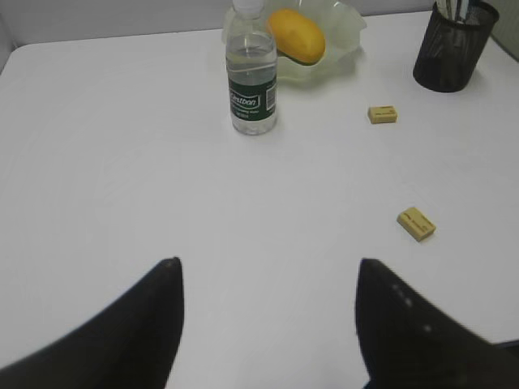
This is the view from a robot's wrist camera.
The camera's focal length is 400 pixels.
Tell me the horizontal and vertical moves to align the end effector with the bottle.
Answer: left by 1.3 cm and up by 4.3 cm
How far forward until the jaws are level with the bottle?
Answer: 35.6 cm
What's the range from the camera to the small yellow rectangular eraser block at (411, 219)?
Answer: 40.9 cm
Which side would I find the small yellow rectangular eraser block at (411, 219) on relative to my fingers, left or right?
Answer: right
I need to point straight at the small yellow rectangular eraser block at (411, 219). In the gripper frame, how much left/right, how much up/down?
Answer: right by 15.2 cm and down by 11.2 cm
